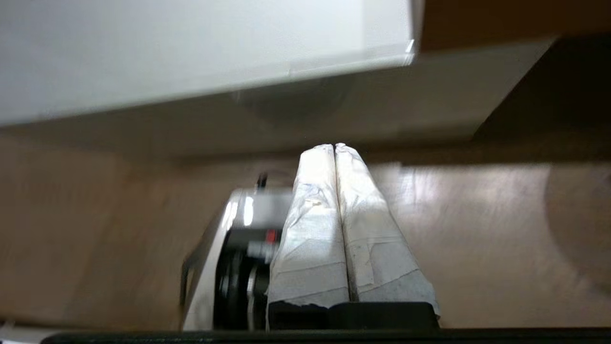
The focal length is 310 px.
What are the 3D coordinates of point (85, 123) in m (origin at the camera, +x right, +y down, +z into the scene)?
(-0.467, -0.106, 0.639)

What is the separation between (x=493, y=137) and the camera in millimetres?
862

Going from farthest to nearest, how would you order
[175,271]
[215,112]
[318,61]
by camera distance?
[175,271] > [215,112] > [318,61]

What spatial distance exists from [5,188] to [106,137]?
49.19 inches

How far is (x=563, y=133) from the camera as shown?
811 mm

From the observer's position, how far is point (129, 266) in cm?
120.5

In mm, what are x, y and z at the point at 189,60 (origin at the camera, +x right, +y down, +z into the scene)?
(-191, -182, 494)

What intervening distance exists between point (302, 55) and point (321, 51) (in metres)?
0.028

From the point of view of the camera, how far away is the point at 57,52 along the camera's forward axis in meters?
0.588

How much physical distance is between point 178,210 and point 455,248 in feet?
3.140

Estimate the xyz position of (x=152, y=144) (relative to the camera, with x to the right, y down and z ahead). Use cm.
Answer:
(-42.6, -8.2, 83.9)

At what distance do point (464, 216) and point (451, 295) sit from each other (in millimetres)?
223

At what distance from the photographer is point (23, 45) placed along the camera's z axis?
2.032ft

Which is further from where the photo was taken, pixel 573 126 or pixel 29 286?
pixel 29 286

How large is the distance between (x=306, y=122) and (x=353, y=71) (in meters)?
0.249

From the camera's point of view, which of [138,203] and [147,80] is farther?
[138,203]

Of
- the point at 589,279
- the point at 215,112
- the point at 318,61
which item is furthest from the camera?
the point at 589,279

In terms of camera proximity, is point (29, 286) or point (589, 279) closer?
point (589, 279)

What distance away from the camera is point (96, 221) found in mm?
1290

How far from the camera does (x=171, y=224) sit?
1.169 m

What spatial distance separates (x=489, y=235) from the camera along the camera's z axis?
2.755 feet

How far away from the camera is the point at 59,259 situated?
4.353ft

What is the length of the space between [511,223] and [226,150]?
2.738 ft
